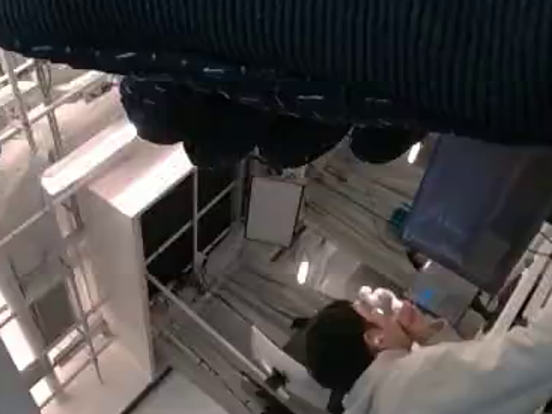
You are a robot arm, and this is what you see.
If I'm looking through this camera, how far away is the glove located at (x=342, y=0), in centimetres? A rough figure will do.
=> 6 centimetres or so.
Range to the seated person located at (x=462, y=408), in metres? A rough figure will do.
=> I'd say 1.03 metres.
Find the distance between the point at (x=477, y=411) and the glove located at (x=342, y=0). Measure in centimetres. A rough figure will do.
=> Estimated: 108 centimetres.
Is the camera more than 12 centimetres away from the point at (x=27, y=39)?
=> Nope
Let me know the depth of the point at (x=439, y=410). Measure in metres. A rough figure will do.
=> Its depth is about 1.04 metres.
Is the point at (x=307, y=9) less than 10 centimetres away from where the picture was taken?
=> Yep
